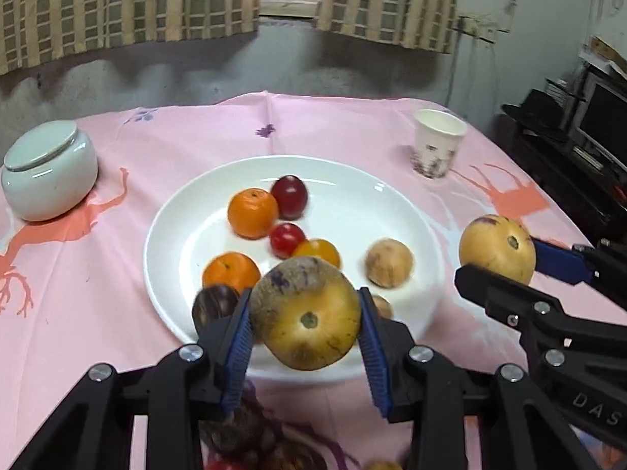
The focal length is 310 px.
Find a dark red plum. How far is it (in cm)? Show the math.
Position in the image: (288, 197)
Edge pixels: (283, 176), (298, 218)
Size in the image = √((298 − 283)² + (218 − 176)²) = 45 px
True size ≈ 4.4 cm
Distance from the camera = focal length × true size ÷ size in the image = 310 × 4.4 ÷ 45 = 30.3 cm
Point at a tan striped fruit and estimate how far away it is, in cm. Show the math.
Position in the image: (389, 262)
Edge pixels: (364, 257), (413, 271)
Size in the image = √((413 − 364)² + (271 − 257)²) = 51 px
True size ≈ 4.2 cm
Distance from the camera = focal length × true size ÷ size in the image = 310 × 4.2 ÷ 51 = 25.5 cm
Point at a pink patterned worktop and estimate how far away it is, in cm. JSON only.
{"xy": [67, 350], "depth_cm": 17.3}
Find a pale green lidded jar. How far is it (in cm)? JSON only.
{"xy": [49, 170], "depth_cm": 25.0}
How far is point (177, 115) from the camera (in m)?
0.472
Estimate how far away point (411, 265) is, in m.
0.245
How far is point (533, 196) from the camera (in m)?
0.380
